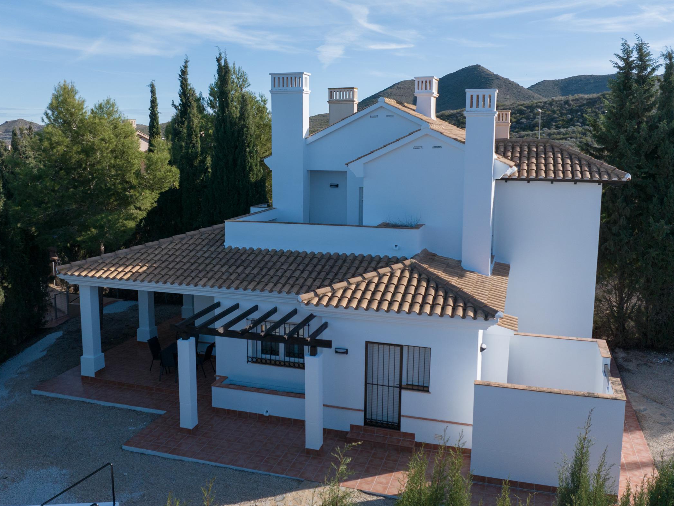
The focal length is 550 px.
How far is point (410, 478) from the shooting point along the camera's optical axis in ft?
23.9

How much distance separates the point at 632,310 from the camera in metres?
20.4

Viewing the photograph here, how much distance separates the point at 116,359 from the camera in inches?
683

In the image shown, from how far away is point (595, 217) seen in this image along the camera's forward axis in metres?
16.0

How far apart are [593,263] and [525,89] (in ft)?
226

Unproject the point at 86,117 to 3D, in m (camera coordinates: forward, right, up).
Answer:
(19.83, -9.27, 5.03)

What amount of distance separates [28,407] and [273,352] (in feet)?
22.2

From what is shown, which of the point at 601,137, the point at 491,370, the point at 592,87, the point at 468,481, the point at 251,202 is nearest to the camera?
the point at 468,481

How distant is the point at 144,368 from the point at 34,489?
5857 millimetres

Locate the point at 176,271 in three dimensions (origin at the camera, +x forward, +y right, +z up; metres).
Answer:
(14.58, -4.34, -0.51)

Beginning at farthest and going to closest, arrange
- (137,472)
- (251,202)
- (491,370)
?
(251,202) → (491,370) → (137,472)

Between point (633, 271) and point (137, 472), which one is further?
point (633, 271)

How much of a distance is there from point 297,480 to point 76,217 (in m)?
14.8

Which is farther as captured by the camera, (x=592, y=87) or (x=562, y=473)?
(x=592, y=87)

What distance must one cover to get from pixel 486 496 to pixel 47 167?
58.9ft

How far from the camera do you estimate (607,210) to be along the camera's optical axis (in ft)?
65.8

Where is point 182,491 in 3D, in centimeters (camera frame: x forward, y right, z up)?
(1057, -300, -460)

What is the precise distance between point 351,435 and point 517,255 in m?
7.57

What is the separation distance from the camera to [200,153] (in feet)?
85.6

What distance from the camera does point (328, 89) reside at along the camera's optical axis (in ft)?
68.3

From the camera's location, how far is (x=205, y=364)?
56.0 ft

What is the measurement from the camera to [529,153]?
1730 cm

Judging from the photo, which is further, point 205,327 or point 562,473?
point 205,327
